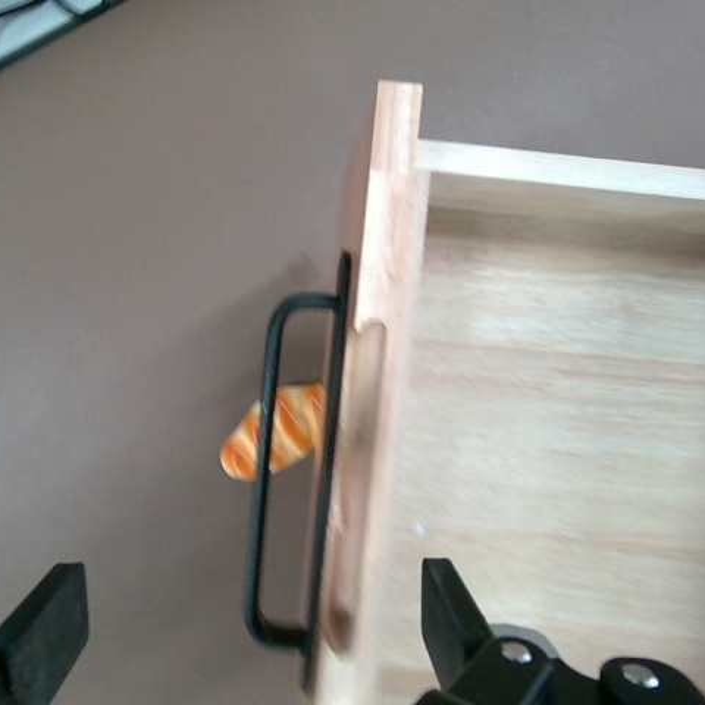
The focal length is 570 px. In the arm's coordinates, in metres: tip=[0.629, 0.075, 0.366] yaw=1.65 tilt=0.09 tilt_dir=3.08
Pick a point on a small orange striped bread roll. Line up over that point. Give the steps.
Small orange striped bread roll: at (298, 403)
Going straight down, the gripper lands at: (263, 446)
Gap right in the image ≈ 0.024 m
Gap up in the image ≈ -0.012 m (measured parallel to the ground, though from here the point appears above the landing spot)
Image right, in the arm's axes = (cos(yaw), sin(yaw)) = (cos(1.65), sin(1.65)) = (-0.079, 0.997)
Image up, in the arm's axes = (-sin(yaw), cos(yaw)) = (-0.997, -0.079)
Move = gap right × image right + gap up × image up = 0.024 × (-0.079, 0.997) + (-0.012) × (-0.997, -0.079) = (0.010, 0.025) m
New position = tip + move = (0.629, 0.075) + (0.010, 0.025) = (0.639, 0.100) m
Distance to move = √(0.010² + 0.025²) = 0.027 m
Lined up already (within 0.02 m)? 0.027 ≥ 0.02, so no
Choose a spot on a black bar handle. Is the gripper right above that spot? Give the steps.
Black bar handle: at (269, 632)
Going straight down, the gripper lands at: (263, 446)
Gap right in the image ≈ 0.002 m
Gap up in the image ≈ -0.078 m
Image right, in the arm's axes = (cos(yaw), sin(yaw)) = (cos(1.65), sin(1.65)) = (-0.079, 0.997)
Image up, in the arm's axes = (-sin(yaw), cos(yaw)) = (-0.997, -0.079)
Move = gap right × image right + gap up × image up = 0.002 × (-0.079, 0.997) + (-0.078) × (-0.997, -0.079) = (0.078, 0.008) m
New position = tip + move = (0.629, 0.075) + (0.078, 0.008) = (0.707, 0.083) m
Distance to move = √(0.078² + 0.008²) = 0.078 m
Lined up (within 0.02 m)? 0.078 ≥ 0.02, so no
